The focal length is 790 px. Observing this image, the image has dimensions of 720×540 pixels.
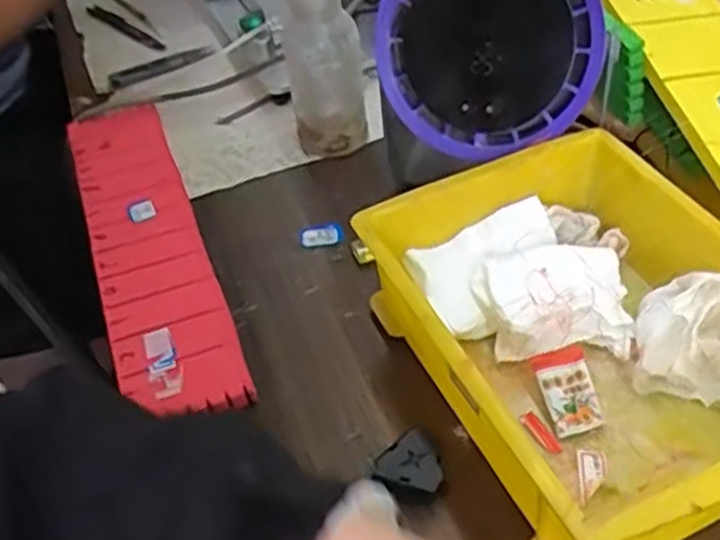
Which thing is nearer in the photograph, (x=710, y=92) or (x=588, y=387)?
(x=588, y=387)

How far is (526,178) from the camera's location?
50.4cm

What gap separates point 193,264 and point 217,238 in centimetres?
4.1

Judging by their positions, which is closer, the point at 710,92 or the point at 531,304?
the point at 531,304

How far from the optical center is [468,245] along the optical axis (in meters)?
0.50

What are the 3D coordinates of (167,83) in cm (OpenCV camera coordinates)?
(-17.5, -17.1, 74.5)

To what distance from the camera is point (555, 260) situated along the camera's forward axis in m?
0.46

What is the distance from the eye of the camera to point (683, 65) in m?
0.53

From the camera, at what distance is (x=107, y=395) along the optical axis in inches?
12.14

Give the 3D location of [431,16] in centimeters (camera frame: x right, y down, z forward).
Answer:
(4.8, -16.7, 52.9)

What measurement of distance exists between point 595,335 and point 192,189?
348 mm

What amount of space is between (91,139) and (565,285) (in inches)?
16.70

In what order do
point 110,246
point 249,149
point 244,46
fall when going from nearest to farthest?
1. point 110,246
2. point 249,149
3. point 244,46

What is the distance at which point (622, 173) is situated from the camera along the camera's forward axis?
48.3cm

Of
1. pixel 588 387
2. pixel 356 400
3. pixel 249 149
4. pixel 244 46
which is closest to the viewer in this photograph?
pixel 588 387

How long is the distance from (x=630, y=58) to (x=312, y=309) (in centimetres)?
27.1

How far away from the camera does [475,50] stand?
1.689 feet

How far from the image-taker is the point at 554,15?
489 millimetres

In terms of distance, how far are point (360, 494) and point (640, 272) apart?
0.29 meters

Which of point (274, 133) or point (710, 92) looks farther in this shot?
point (274, 133)

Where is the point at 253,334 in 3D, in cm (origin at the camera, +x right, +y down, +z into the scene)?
(-6.7, 4.1, 50.8)

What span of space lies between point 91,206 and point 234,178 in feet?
0.36

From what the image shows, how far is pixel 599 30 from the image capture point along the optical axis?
1.616 feet
